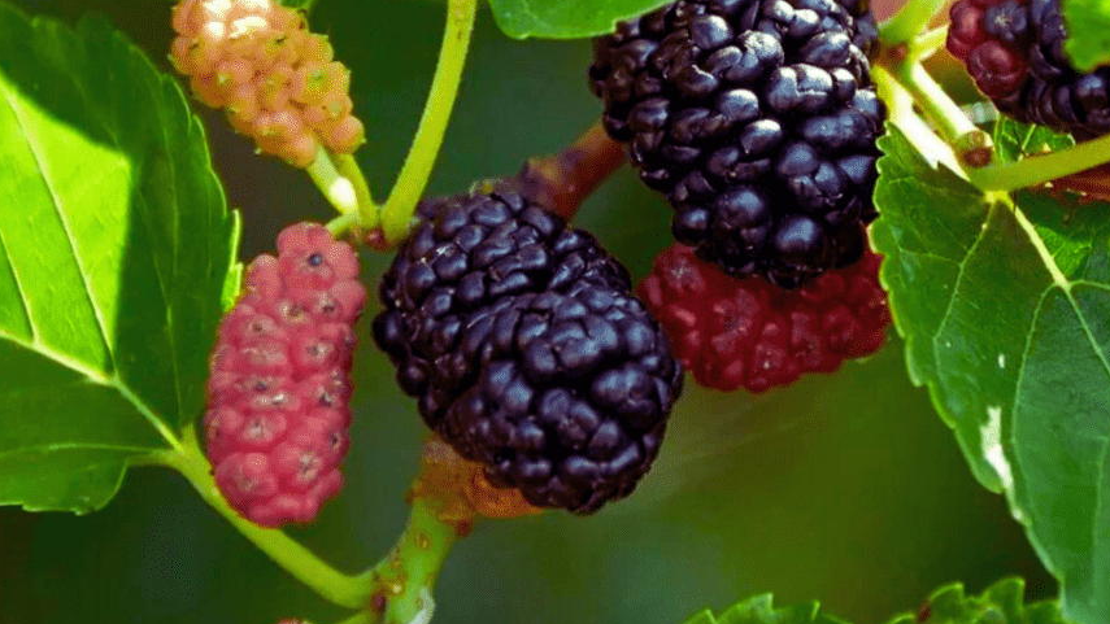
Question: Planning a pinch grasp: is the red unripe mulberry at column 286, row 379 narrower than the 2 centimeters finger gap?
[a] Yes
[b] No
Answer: [a] Yes

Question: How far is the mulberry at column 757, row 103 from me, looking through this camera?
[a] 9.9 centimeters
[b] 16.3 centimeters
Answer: [b] 16.3 centimeters

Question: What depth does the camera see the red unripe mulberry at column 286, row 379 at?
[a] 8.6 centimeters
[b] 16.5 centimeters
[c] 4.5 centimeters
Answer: [b] 16.5 centimeters

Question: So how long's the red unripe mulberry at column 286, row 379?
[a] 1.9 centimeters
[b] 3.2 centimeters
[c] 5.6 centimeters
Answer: [a] 1.9 centimeters

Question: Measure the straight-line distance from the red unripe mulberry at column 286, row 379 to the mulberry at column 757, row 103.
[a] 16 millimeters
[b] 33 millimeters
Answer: [b] 33 millimeters

